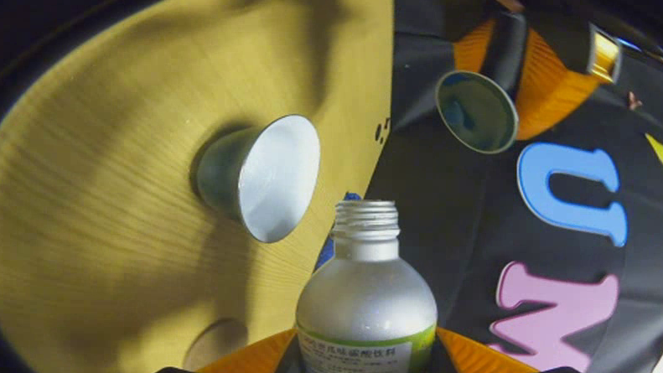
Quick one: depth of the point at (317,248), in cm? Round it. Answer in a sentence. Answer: In this image, the depth of the point at (317,248) is roughly 40 centimeters.
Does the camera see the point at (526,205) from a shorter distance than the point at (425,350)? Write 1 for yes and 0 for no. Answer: 0
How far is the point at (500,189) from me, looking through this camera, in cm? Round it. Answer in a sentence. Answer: Along the camera's viewing axis, the point at (500,189) is 51 centimeters out.
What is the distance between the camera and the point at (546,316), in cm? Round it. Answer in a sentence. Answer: The z-distance from the camera to the point at (546,316) is 30 centimeters.
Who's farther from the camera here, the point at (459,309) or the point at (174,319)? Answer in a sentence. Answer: Comparing the point at (459,309) with the point at (174,319), the object at greater depth is the point at (459,309).
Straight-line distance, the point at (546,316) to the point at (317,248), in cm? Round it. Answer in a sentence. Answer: The actual distance between the point at (546,316) and the point at (317,248) is close to 50 centimeters.
